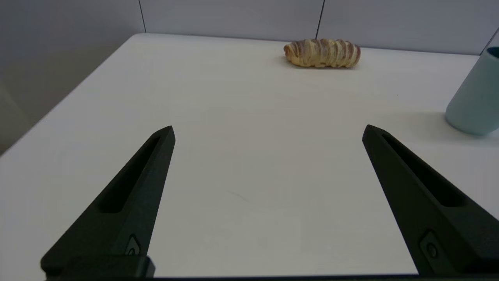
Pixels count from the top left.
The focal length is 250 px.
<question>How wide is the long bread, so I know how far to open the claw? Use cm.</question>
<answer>Something like 5.5 centimeters.</answer>
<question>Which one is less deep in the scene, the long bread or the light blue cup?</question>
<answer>The light blue cup is the nearer one.</answer>
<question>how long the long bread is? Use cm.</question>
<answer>Probably 14.8 centimeters.</answer>
